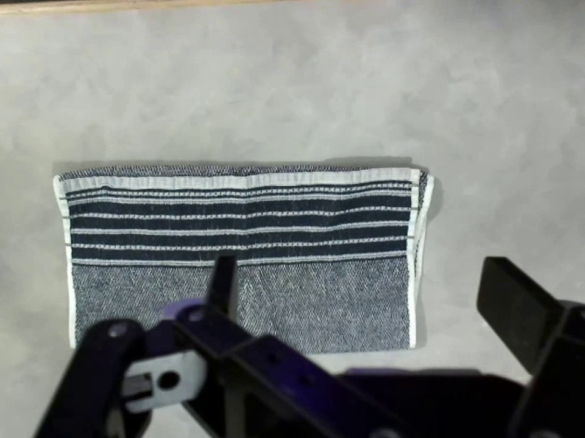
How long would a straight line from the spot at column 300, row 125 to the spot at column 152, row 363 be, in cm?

About 41.2 cm.

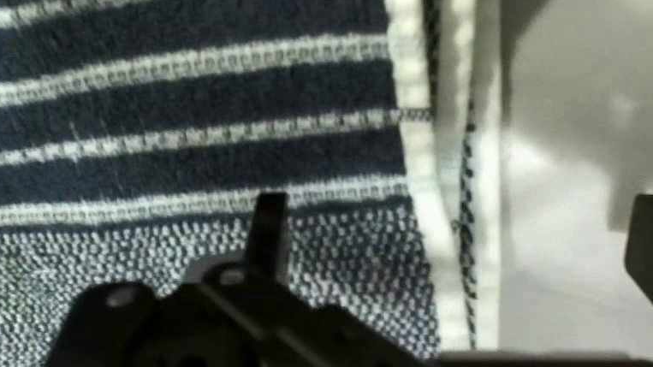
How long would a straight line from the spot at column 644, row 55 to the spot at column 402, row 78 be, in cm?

About 6.0 cm.

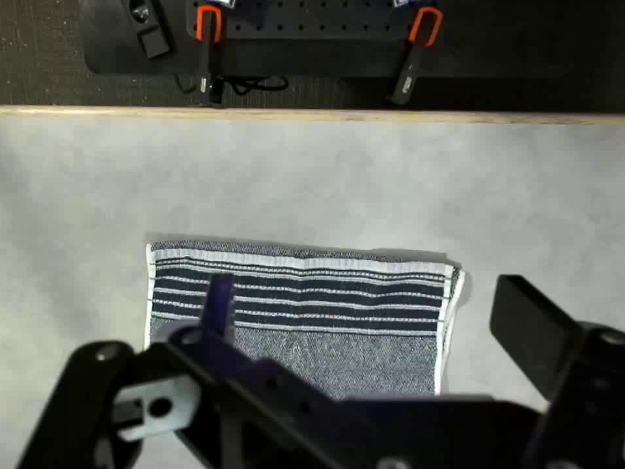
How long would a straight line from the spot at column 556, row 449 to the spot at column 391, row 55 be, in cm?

About 57.9 cm.

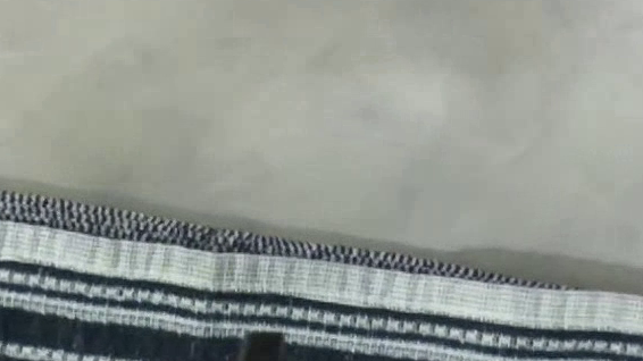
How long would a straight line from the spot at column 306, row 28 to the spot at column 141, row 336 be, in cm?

About 13.1 cm.

